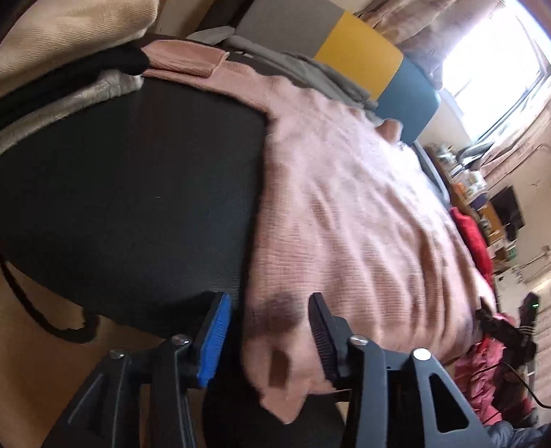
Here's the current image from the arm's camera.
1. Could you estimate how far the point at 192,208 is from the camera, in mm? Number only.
143
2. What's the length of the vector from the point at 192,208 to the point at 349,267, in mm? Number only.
125
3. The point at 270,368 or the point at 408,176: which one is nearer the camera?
point at 270,368
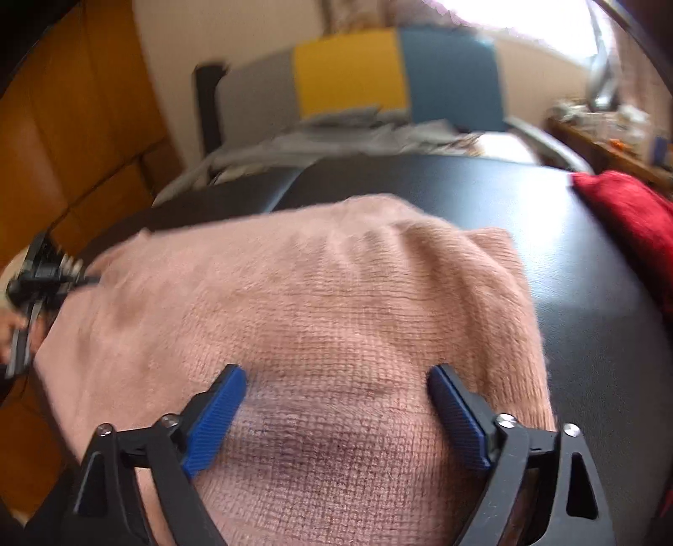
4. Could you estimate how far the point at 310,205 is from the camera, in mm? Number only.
295
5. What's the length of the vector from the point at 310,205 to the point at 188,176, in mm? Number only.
730
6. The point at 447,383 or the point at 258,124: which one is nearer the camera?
point at 447,383
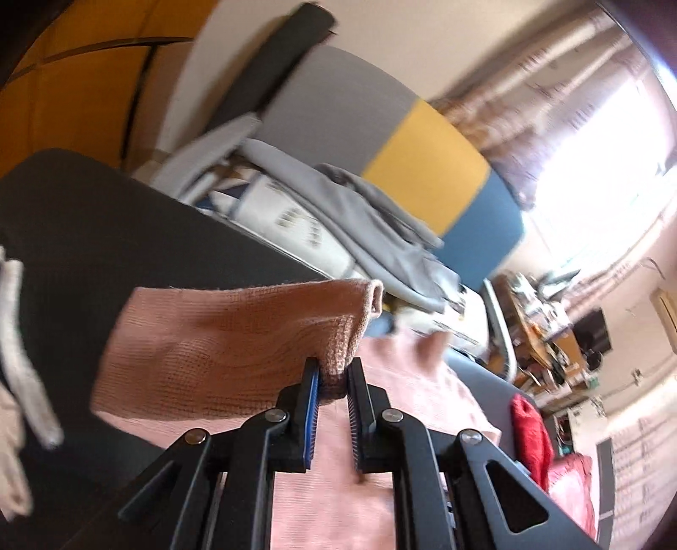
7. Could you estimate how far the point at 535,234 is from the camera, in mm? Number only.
1145
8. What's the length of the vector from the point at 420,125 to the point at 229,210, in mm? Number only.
646
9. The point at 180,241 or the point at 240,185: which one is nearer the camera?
point at 180,241
